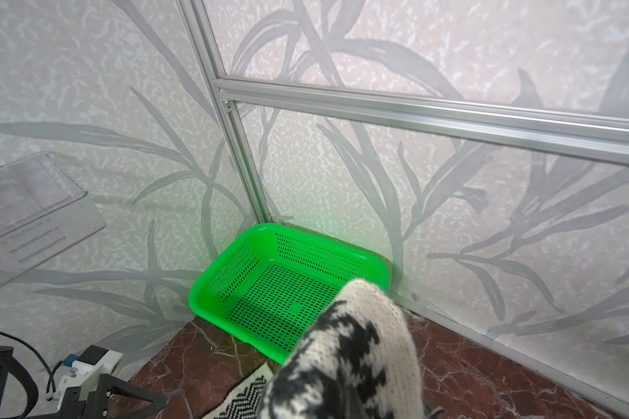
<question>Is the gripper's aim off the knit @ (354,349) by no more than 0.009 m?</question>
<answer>no</answer>
